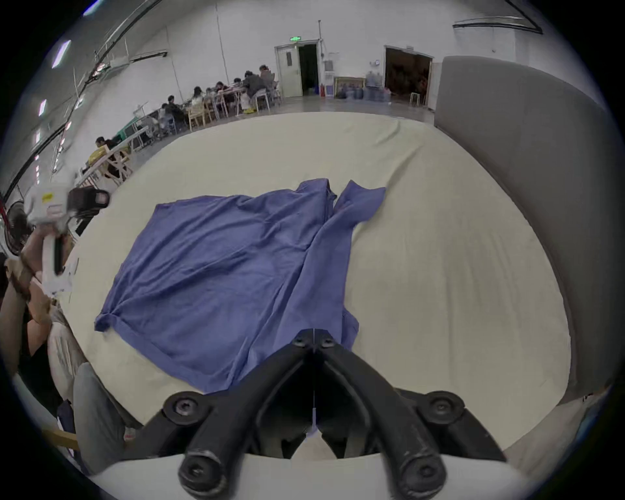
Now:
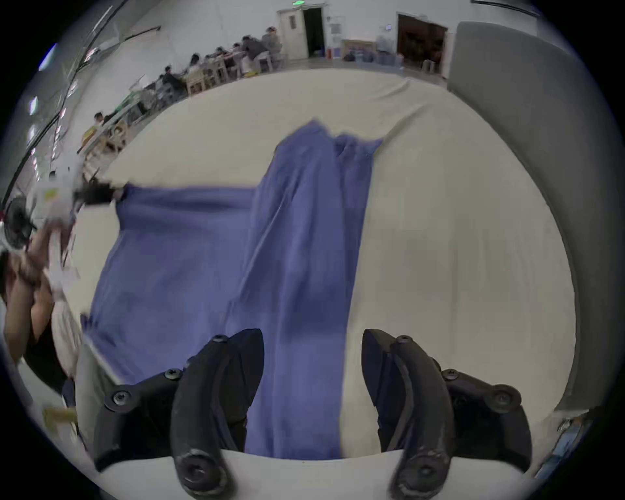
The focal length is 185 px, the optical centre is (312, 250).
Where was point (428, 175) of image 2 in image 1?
[422, 218]
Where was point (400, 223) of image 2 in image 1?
[401, 262]
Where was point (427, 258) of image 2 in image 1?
[425, 289]
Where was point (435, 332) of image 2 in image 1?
[435, 345]
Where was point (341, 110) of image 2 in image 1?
[344, 159]
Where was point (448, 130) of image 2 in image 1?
[437, 172]
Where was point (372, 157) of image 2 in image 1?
[375, 205]
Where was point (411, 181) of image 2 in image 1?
[408, 225]
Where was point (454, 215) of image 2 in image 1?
[445, 251]
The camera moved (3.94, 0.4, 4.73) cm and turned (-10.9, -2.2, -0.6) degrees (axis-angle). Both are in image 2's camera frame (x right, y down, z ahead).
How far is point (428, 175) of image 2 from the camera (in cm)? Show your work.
In image 1: (422, 218)
Lens distortion: too large to triangulate
Estimated depth: about 24.7 cm
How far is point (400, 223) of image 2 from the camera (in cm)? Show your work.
In image 1: (401, 262)
Lens distortion: too large to triangulate
Estimated depth: about 21.1 cm
